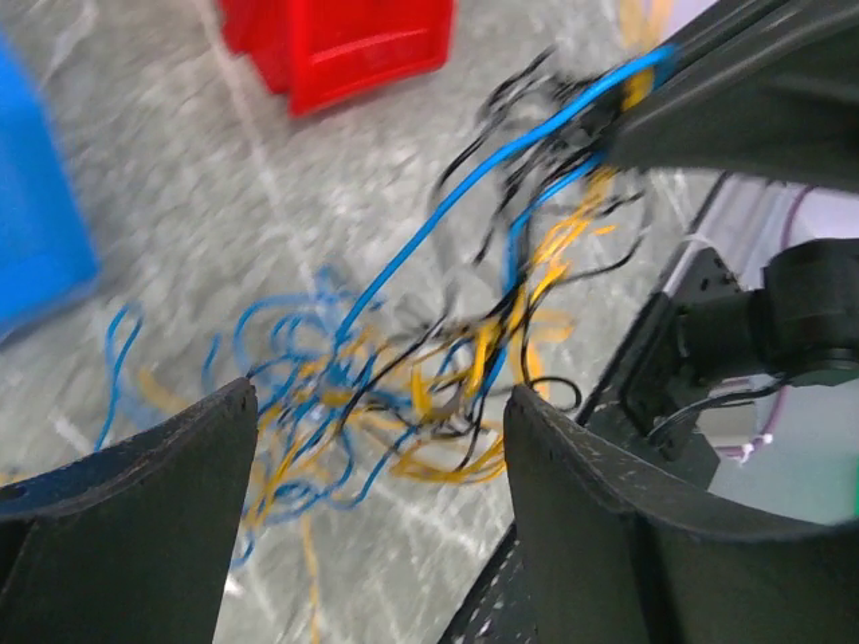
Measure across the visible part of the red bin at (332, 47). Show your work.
Actual span: about 11.7 cm
Edge pixels: (251, 57), (447, 57)
Span in pixels = 447 - 251 = 196 px
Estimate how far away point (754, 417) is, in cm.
49.6
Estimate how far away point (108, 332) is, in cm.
25.7
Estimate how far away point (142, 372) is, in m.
0.261
